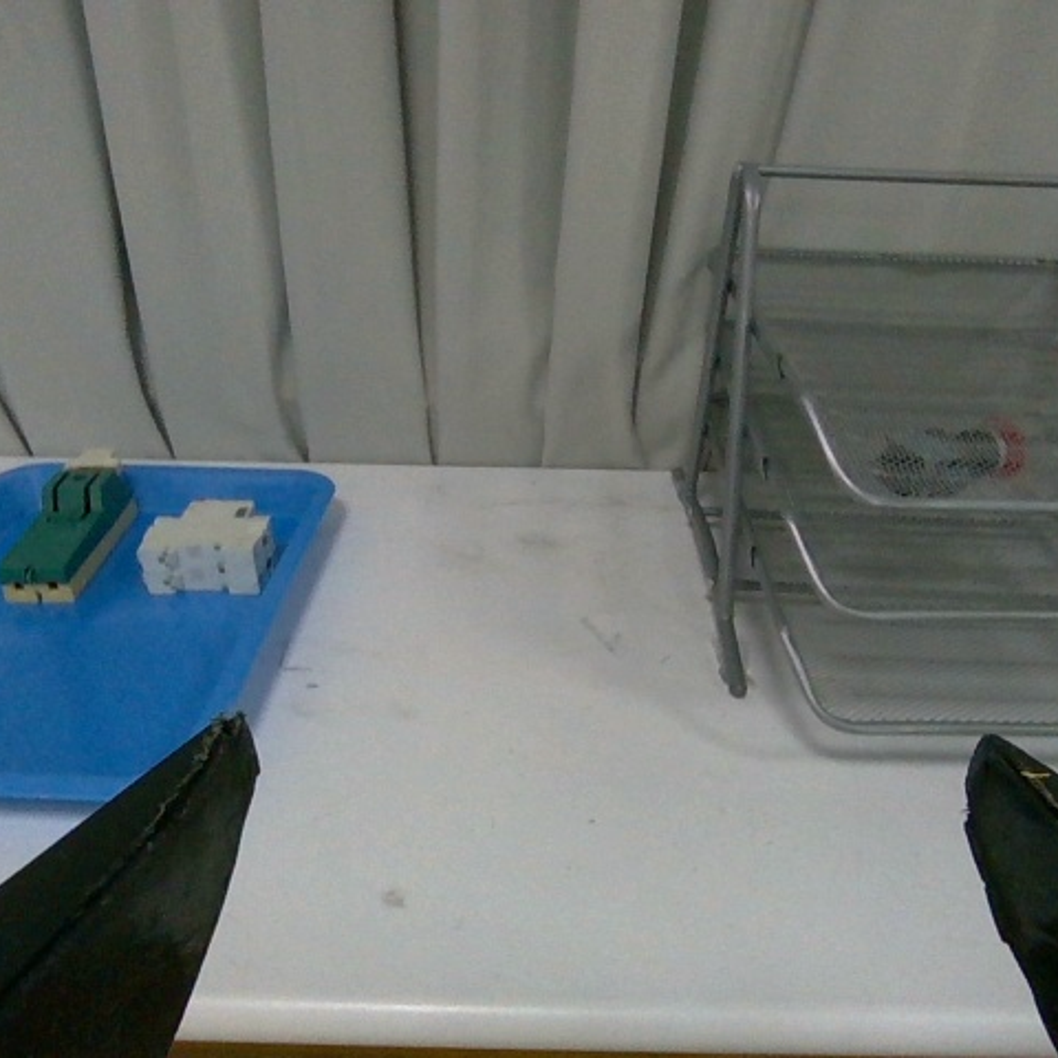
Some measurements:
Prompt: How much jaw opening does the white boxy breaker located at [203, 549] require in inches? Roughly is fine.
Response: Just about 3 inches.

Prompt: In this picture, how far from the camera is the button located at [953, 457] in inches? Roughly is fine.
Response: About 16 inches from the camera.

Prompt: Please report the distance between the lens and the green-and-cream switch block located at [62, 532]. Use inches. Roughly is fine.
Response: I'd say 23 inches.

